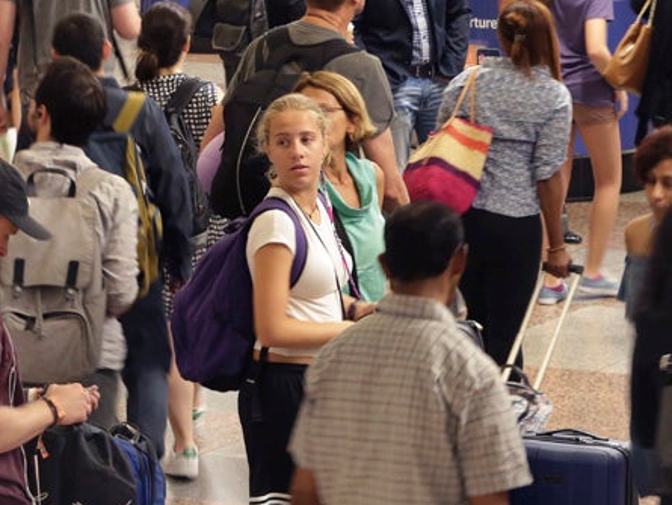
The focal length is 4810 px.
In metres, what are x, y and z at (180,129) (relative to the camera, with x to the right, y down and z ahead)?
(-0.50, -0.40, 15.59)

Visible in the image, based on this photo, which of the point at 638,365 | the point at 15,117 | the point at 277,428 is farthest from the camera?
the point at 15,117

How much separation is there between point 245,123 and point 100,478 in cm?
346

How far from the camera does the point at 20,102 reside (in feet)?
68.3

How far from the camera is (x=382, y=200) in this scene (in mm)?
14257

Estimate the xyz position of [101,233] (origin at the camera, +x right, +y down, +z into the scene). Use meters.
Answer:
(-0.60, -0.05, 12.31)

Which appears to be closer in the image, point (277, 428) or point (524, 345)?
point (277, 428)

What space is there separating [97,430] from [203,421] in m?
6.86

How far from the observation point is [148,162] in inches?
541

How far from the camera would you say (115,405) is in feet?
43.7

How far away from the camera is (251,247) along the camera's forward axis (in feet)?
36.8

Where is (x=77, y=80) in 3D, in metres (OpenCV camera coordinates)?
(-0.69, -0.46, 12.85)

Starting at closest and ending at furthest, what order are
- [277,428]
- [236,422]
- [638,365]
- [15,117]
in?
[638,365], [277,428], [236,422], [15,117]

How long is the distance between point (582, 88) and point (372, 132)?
6759mm

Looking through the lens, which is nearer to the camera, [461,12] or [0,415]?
[0,415]

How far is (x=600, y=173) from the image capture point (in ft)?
64.0

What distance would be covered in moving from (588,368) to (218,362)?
22.9ft

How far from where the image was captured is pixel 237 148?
13645 millimetres

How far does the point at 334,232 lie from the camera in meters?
11.8

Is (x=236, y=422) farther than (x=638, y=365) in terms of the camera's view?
Yes

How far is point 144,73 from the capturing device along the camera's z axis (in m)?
15.7

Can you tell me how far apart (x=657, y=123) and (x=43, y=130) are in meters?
6.59

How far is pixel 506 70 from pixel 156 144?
2087 millimetres
